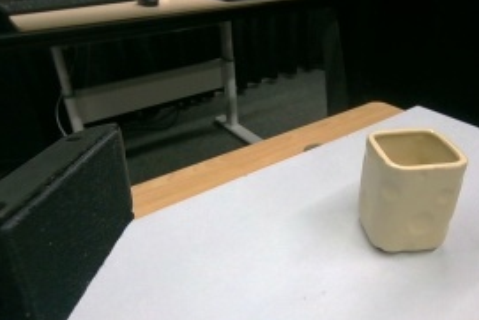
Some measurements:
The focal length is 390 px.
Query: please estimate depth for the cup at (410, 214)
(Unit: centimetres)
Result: I'd say 37.1 cm.
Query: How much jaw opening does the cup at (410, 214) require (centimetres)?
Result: 9.2 cm
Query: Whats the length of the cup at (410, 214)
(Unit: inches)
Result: Looks like 5.1 in.
